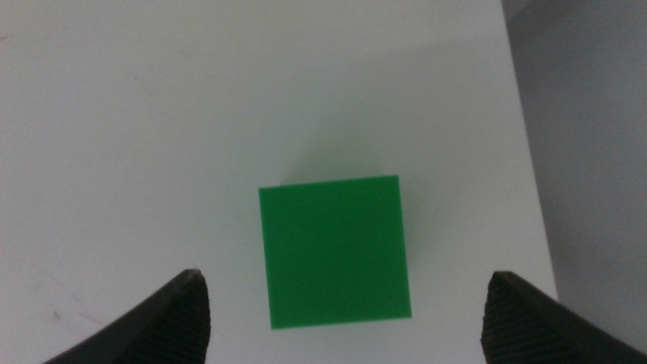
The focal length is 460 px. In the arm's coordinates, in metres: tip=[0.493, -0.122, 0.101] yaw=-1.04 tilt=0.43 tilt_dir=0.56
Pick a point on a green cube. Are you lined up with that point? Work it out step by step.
Green cube: at (334, 251)
Spot straight below the gripper: (341, 287)
Offset right in the picture ≈ -0.003 m
Offset up in the picture ≈ 0.013 m
Picture right, in the arm's axes = (cos(yaw), sin(yaw)) = (cos(-1.04), sin(-1.04)) = (0.506, -0.862)
Picture up, in the arm's axes = (-sin(yaw), cos(yaw)) = (0.862, 0.506)
Move = offset right × picture right + offset up × picture up = -0.003 × (0.506, -0.862) + 0.013 × (0.862, 0.506) = (0.010, 0.009) m
New position = tip + move = (0.493, -0.122) + (0.010, 0.009) = (0.503, -0.113) m
Length of the move = √(0.010² + 0.009²) = 0.013 m
Lined up (within 0.02 m)? 0.013 < 0.02, so yes
